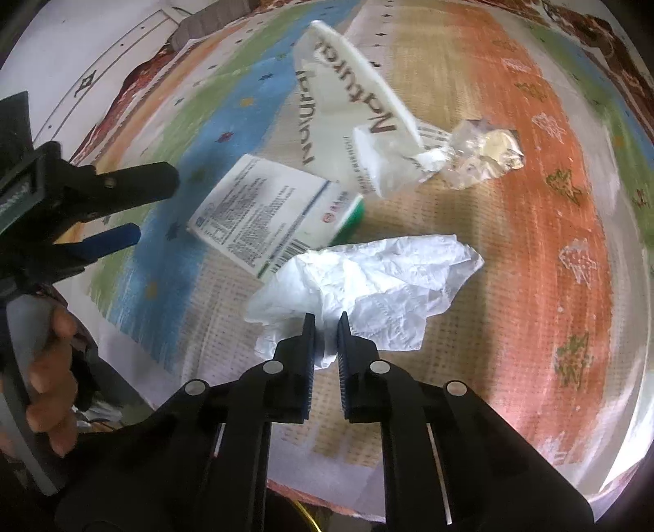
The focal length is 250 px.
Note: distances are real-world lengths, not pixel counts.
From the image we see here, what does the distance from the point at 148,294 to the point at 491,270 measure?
266 mm

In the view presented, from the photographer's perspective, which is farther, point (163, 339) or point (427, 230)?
point (163, 339)

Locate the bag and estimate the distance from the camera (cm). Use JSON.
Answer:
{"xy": [348, 102], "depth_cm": 13.6}

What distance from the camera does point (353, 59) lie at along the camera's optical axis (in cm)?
11.1

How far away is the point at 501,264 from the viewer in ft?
0.405

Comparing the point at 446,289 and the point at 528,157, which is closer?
the point at 446,289

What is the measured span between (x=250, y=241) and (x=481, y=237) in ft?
0.455

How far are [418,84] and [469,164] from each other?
0.424ft

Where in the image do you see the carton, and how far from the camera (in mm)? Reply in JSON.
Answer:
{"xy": [266, 213], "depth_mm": 143}

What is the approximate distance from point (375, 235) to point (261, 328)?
0.289ft

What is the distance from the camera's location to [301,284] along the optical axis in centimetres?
11.4

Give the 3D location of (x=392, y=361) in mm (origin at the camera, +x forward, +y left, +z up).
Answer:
(121, -36, -53)

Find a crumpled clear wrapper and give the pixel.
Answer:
(484, 154)

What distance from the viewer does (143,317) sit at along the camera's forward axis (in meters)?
0.179

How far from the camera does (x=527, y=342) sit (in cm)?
10.4

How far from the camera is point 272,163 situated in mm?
158

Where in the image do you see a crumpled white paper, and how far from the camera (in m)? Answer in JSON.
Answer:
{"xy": [376, 282], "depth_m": 0.119}

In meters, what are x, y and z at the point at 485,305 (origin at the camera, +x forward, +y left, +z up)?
(0.118, -0.090, -0.026)

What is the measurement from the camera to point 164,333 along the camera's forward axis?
0.165 m

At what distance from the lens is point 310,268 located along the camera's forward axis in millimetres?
114

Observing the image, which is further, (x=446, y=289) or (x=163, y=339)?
(x=163, y=339)
